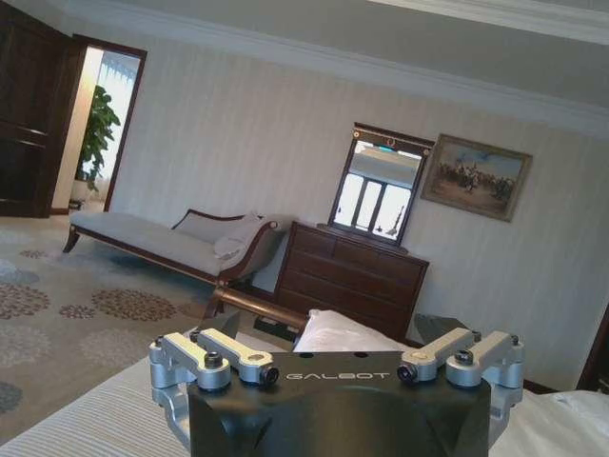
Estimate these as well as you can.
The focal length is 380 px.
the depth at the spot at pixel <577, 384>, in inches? 127.4 in
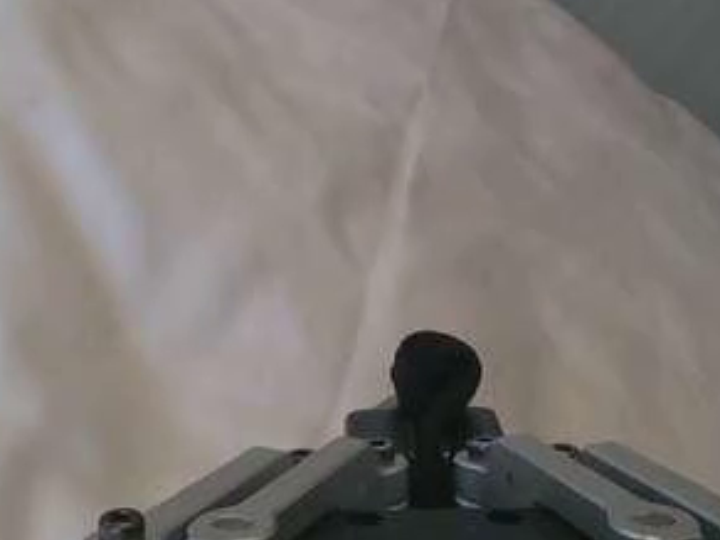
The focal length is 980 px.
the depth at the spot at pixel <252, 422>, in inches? 12.2 in
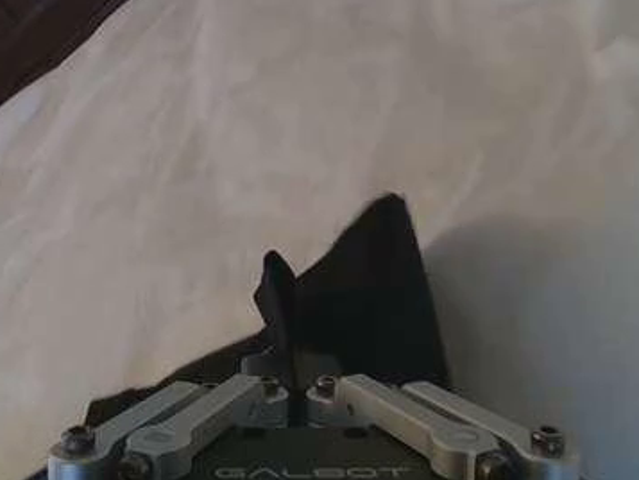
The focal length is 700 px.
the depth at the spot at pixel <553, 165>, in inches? 12.2 in
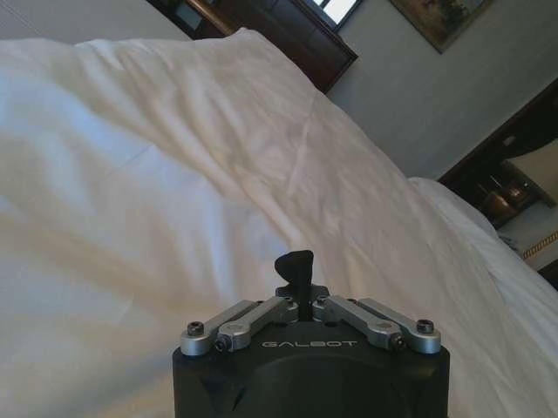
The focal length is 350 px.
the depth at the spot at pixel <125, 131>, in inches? 10.7 in
